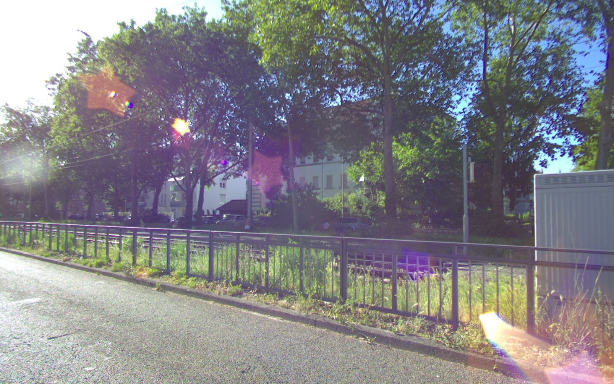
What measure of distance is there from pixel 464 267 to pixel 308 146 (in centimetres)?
2890

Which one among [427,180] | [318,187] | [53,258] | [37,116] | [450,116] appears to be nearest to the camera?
[53,258]

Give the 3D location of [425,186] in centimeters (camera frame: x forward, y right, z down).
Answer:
(3662, 1117, -47)

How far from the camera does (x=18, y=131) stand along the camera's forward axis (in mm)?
57567

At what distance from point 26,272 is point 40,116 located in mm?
64181

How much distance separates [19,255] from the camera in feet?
40.7

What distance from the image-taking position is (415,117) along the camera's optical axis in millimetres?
22796

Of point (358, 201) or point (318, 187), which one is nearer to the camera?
point (358, 201)

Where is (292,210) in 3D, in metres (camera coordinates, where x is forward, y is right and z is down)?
(29.72, -1.15, 1.43)

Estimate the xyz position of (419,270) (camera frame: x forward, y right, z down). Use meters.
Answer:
(10.57, 3.10, 2.10)

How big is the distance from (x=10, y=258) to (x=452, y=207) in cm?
3553

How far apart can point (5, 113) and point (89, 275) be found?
6185 centimetres

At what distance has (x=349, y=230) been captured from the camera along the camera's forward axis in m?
26.2

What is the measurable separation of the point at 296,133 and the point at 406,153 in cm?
1228

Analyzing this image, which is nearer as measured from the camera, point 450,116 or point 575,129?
point 575,129

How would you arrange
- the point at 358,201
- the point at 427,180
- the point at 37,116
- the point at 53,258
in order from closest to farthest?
1. the point at 53,258
2. the point at 427,180
3. the point at 358,201
4. the point at 37,116

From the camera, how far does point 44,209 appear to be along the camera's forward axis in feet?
226

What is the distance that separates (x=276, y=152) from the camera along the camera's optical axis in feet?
116

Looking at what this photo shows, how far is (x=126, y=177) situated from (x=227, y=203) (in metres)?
28.7

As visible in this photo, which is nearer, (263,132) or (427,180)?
(263,132)

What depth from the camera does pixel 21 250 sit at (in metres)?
13.4

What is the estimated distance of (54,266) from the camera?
9814 mm

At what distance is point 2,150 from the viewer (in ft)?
178
